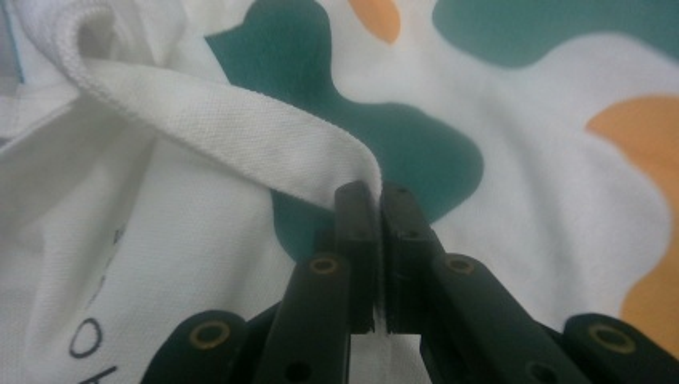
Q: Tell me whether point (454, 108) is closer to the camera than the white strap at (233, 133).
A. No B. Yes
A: A.
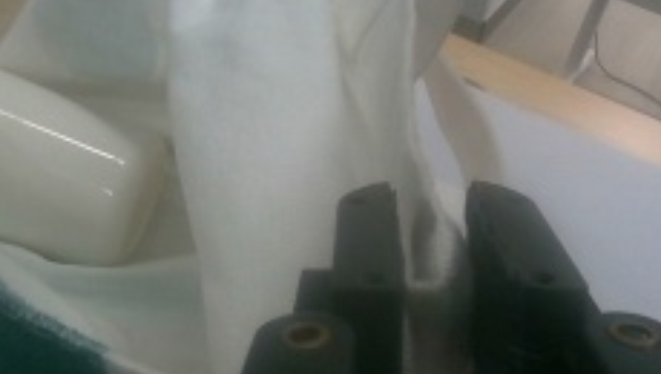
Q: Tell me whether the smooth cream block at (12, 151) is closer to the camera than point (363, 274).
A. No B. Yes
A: A.
